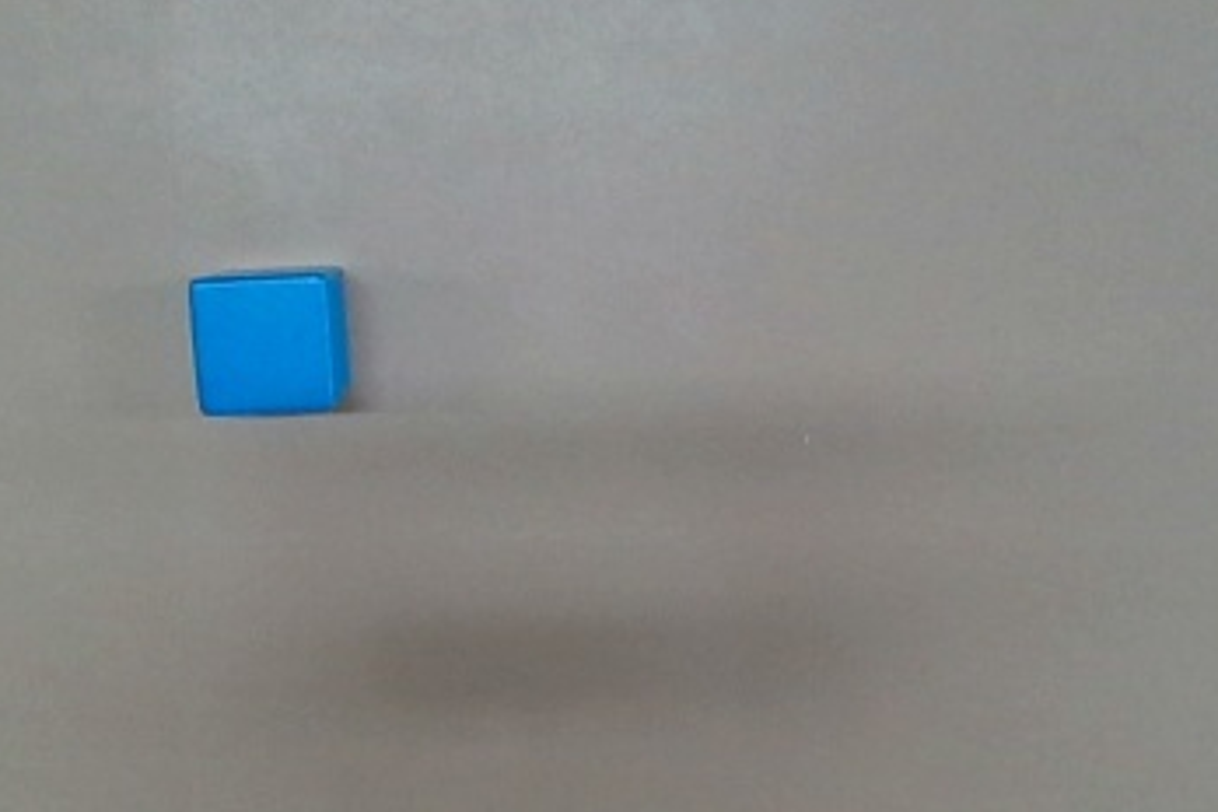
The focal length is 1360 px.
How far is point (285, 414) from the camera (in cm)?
49.7
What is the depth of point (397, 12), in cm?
50.6
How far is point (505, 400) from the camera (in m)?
0.54
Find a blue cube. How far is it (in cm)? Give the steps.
Pixel: (267, 323)
Edge pixels: (195, 347), (349, 338)
Size in pixels = sqrt((349 - 195)^2 + (347 - 338)^2) = 154 px
Actual size ≈ 5.5 cm
Distance = focal length * actual size / size in pixels = 1360 * 5.5 / 154 = 48.6 cm
